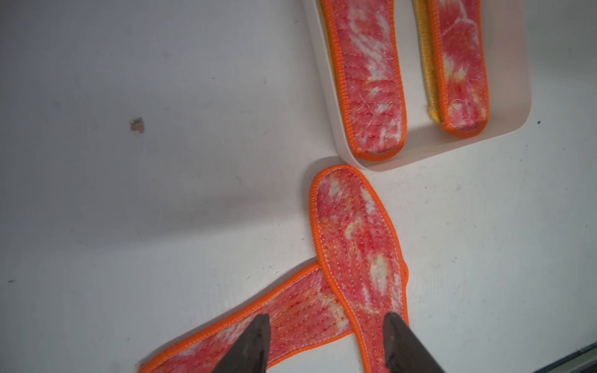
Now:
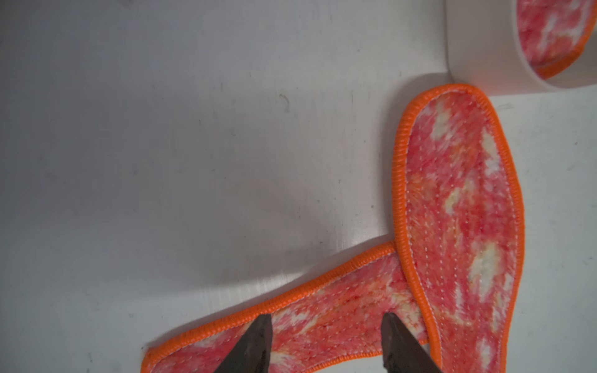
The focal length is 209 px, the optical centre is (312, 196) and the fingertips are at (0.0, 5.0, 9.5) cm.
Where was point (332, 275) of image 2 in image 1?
[279, 288]
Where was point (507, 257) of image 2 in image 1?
[392, 263]
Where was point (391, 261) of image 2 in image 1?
[318, 274]
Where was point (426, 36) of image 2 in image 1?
[322, 136]
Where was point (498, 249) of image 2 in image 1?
[384, 258]
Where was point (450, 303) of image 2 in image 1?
[361, 298]
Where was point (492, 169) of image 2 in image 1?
[370, 209]
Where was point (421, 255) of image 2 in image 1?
[335, 267]
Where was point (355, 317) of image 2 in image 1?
[298, 317]
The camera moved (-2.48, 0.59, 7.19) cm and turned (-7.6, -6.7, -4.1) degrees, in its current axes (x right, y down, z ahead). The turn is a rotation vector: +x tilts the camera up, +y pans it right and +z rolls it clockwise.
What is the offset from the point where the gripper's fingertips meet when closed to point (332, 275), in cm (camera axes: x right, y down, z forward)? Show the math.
Match in image 1: (279, 288)
Lens distortion: small
Corrected for the turn = (279, 288) rotated by (7.6, 6.7, 4.1) degrees = (300, 254)
Parallax in x = 300 − 332 = -32 px
Pixels from centre = 300 − 312 = -12 px
Depth = (focal length × move right − pixels from centre × move ahead) ÷ parallax = (209 × (-2.48) − (-12) × 7.19) ÷ (-32) = (-518.32 − (-86.28)) ÷ (-32) = -432.04 ÷ (-32) = 13.5 cm
Right of the camera ≈ 1.3 cm
Down from the camera ≈ 4.8 cm
Offset = (right, down, depth) − fingertips = (1.3, 4.8, 13.5) − (0.0, 5.0, 9.5) = (1.3, -0.2, 4.0) cm
Is that point where the fingertips would close? no
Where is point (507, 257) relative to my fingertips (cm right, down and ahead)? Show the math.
Match in image 1: (392, 263)
Lens distortion: small
Corrected for the turn = (392, 263) rotated by (7.6, 6.7, 4.1) degrees = (414, 243)
Parallax in x = 414 − 507 = -93 px
Pixels from centre = 414 − 312 = 102 px
Depth = (focal length × move right − pixels from centre × move ahead) ÷ parallax = (209 × (-2.48) − 102 × 7.19) ÷ (-93) = (-518.32 − 733.38) ÷ (-93) = -1251.7 ÷ (-93) = 13.5 cm
Right of the camera ≈ 12.6 cm
Down from the camera ≈ 3.7 cm
Offset = (right, down, depth) − fingertips = (12.6, 3.7, 13.5) − (0.0, 5.0, 9.5) = (12.6, -1.3, 4.0) cm
Is that point where the fingertips would close? no
